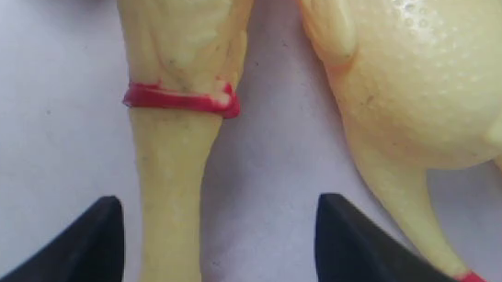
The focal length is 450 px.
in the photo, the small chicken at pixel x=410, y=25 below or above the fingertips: above
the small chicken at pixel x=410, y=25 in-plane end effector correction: right 7.7 cm; up 3.9 cm
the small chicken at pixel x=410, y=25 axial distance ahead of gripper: 7.9 cm
